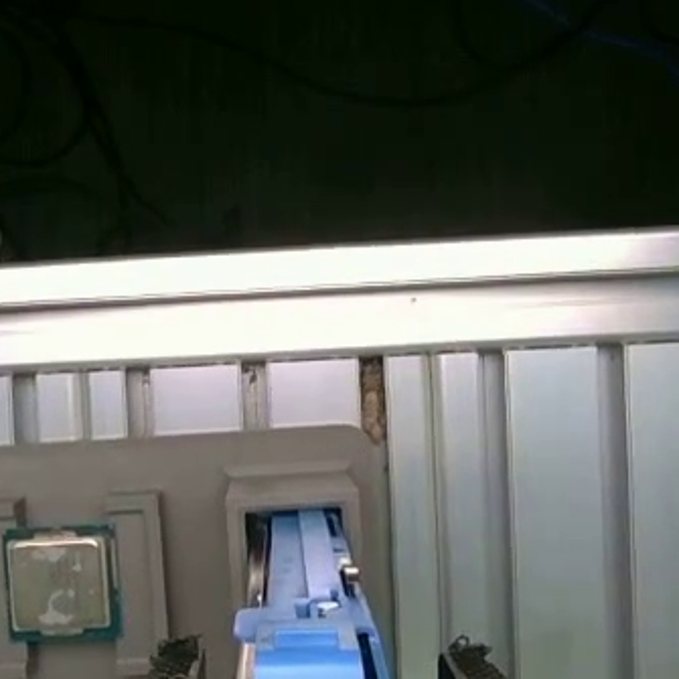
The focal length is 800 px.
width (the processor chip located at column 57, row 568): 3 cm
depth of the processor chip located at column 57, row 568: 26 cm
